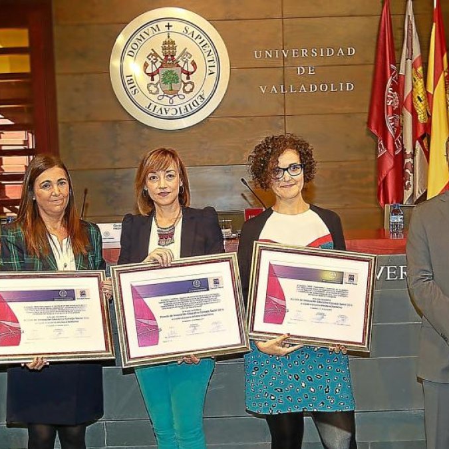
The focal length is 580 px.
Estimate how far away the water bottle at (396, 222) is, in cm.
291.2
